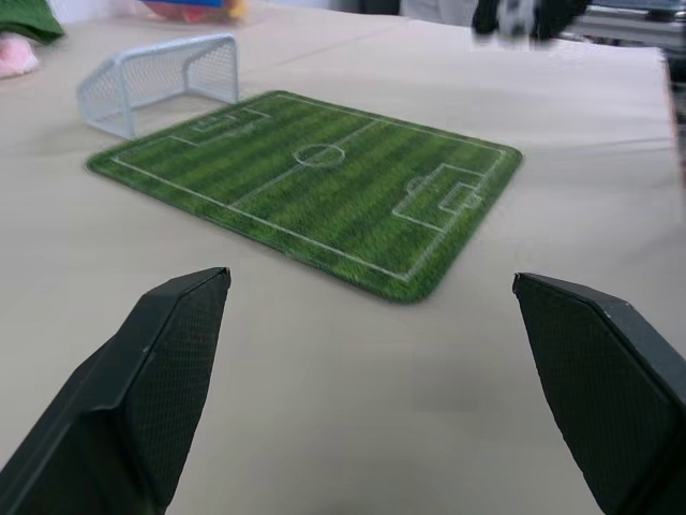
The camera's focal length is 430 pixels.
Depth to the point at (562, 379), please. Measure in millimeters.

~81 millimeters

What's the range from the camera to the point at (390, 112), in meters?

~0.368 meters

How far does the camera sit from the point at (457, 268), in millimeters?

~198 millimeters

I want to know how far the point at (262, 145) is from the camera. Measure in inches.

~11.9 inches

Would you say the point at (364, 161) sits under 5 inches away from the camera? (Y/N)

N

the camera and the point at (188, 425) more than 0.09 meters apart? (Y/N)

N

